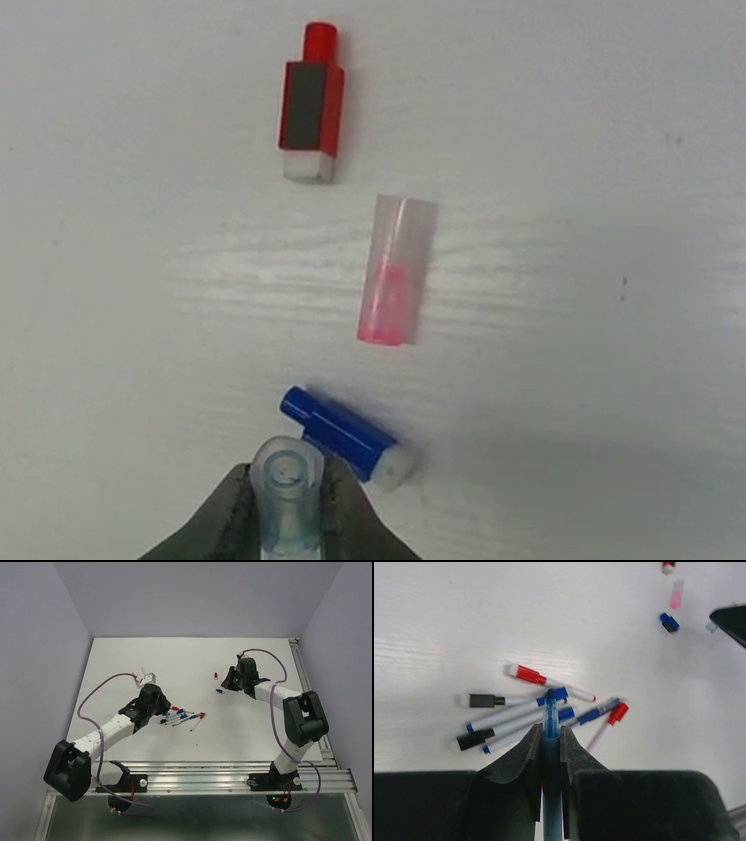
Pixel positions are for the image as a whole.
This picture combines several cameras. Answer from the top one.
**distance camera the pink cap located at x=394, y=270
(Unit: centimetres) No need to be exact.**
The camera is 19 centimetres from the pink cap located at x=394, y=270.

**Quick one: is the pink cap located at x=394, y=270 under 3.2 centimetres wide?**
Yes.

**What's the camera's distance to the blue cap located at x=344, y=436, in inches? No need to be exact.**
Looks like 8 inches.

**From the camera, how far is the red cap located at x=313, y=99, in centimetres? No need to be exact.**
It's 19 centimetres away.

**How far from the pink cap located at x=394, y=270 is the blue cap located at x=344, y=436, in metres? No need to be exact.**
It's about 0.05 metres.

